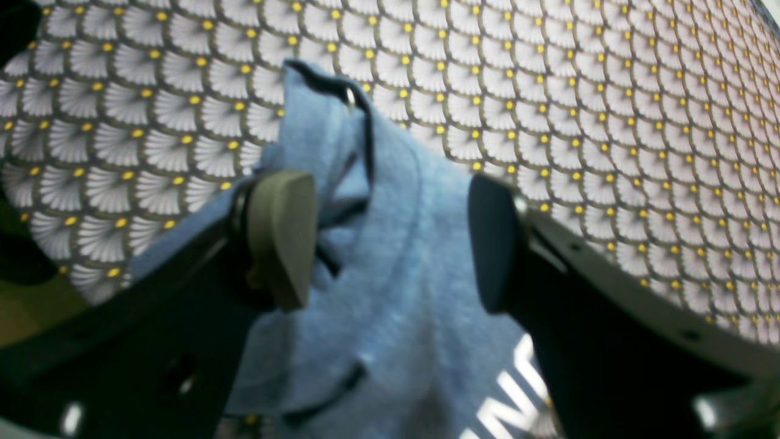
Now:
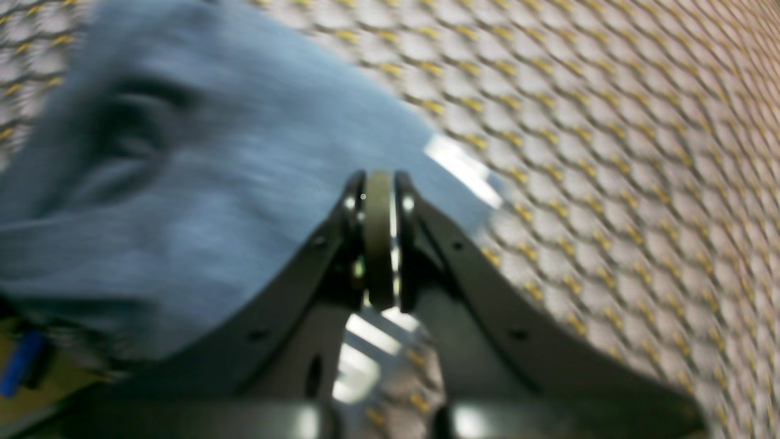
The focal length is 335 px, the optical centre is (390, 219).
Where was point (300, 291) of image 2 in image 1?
on the gripper
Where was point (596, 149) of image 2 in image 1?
[650, 263]
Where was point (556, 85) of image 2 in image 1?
[621, 199]
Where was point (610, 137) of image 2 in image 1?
[664, 254]
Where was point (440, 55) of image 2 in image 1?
[521, 159]
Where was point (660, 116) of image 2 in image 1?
[713, 240]
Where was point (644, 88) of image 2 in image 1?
[700, 212]
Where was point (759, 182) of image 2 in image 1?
out of view
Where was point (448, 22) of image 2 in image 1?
[532, 130]
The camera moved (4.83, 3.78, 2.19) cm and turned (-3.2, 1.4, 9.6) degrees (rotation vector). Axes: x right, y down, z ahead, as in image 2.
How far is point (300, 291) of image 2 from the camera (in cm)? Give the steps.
Match in image 1: it moves with the camera, so can't triangulate
Depth by eye ~ 6.9 cm
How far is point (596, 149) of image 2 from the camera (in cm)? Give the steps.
Match in image 1: (650, 263)
Lens distortion: small
With the camera's turn undone = (650, 263) rotated by (3.2, -1.4, -9.6) degrees = (639, 201)
Disparity in y = 201 - 149 = 52 px
Pixels from centre = 201 - 219 = -18 px
Depth = (focal length * move down - pixels from centre * move ahead) / disparity = (335 * 3.78 - (-18) * 2.19) / 52 = (1266.3 - (-39.42)) / 52 = 1305.72 / 52 = 25.1 cm
